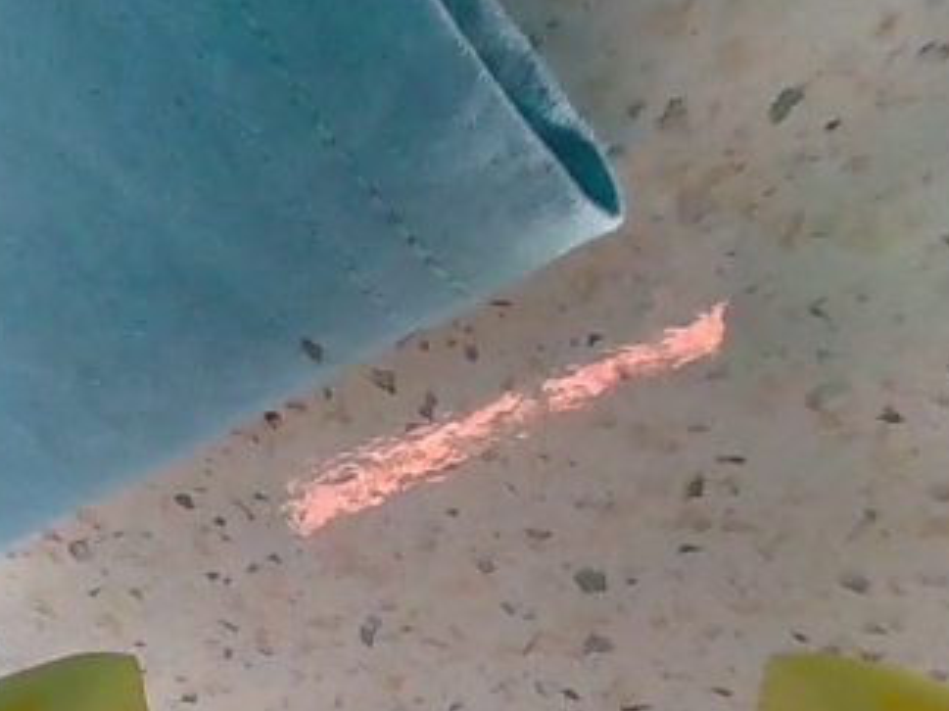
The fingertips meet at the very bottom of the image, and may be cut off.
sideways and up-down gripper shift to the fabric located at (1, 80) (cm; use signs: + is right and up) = [-4.2, 4.2]
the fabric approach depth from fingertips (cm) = 3.7
